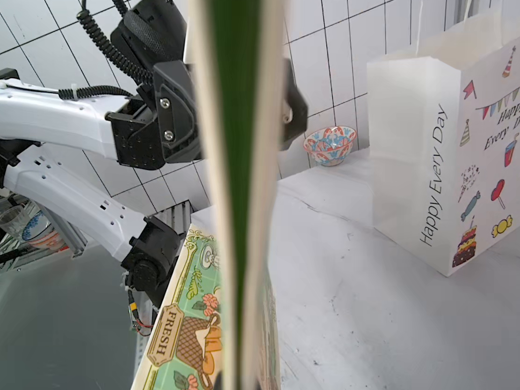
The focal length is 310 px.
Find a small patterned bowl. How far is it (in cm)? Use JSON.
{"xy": [329, 143], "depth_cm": 74.0}
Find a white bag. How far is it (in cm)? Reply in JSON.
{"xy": [466, 95], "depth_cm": 31.8}
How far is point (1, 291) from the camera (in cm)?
75.9
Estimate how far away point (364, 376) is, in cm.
37.6
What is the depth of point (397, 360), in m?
0.378
